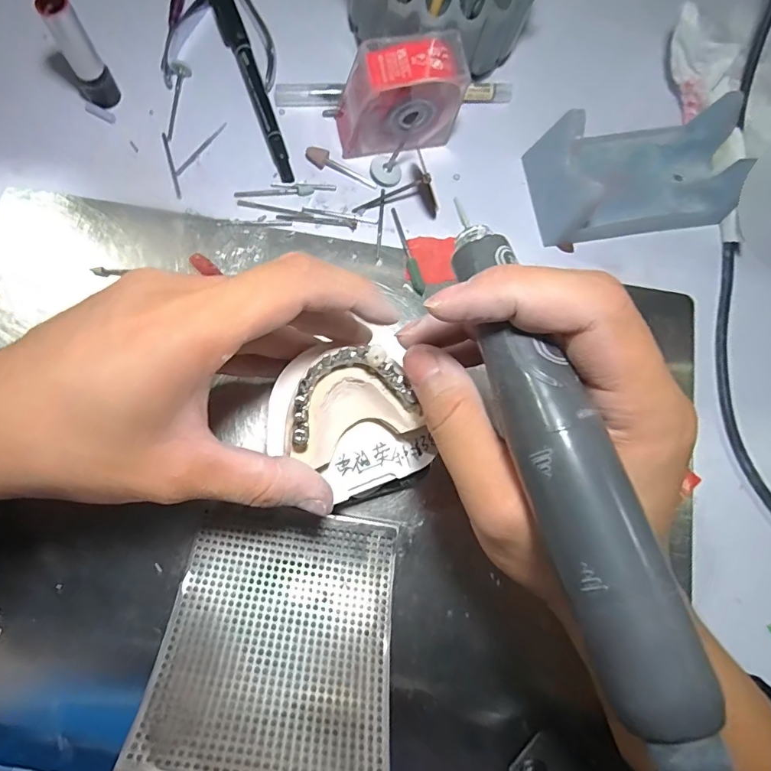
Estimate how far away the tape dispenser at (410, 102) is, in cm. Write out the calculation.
Endpoints: (341, 93), (464, 93)
Actual span ≈ 6.8 cm
Apparent span = 464 − 341 = 123 px
Focal length ≈ 470 px
Distance from the camera = focal length × actual span ÷ apparent span = 470 × 6.8 ÷ 123 = 26.0 cm
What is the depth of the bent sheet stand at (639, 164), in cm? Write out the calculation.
Endpoints: (529, 192), (755, 159)
Actual span ≈ 12.6 cm
Apparent span = √((755 − 529)² + (192 − 159)²) = 228 px
Distance from the camera = focal length × actual span ÷ apparent span = 470 × 12.6 ÷ 228 = 26.0 cm
